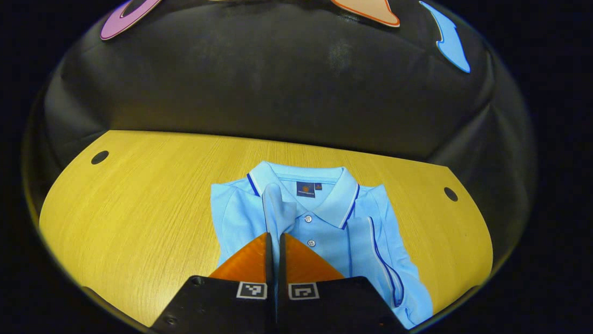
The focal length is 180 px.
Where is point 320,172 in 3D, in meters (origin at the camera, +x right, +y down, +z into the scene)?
(0.035, 0.008, 0.244)

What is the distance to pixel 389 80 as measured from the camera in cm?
23.2

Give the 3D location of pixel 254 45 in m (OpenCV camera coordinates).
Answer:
(-0.057, -0.208, 0.192)

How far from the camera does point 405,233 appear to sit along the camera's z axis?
0.18 m

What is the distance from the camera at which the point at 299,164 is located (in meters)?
0.27

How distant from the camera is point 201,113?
0.873ft

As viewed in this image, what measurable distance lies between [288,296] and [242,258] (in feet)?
0.17

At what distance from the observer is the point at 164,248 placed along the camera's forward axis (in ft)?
0.39

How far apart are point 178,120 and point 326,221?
0.33 metres

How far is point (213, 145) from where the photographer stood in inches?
10.73

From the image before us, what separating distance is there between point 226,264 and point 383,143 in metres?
0.35

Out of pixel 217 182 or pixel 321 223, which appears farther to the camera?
pixel 217 182

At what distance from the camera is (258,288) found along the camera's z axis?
6.1 centimetres

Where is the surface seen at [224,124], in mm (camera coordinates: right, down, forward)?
(-132, -89, 288)

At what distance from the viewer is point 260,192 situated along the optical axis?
8.09 inches

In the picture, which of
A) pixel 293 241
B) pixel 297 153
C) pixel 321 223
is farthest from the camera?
pixel 297 153

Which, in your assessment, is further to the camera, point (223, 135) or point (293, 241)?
point (223, 135)

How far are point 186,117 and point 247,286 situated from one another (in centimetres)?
32.8

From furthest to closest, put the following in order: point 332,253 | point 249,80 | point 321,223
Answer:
1. point 249,80
2. point 321,223
3. point 332,253

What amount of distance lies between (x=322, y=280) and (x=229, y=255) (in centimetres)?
9.7

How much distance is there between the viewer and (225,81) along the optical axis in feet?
0.75

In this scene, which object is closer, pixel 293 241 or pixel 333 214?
pixel 293 241

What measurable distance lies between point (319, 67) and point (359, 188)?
21.4 cm
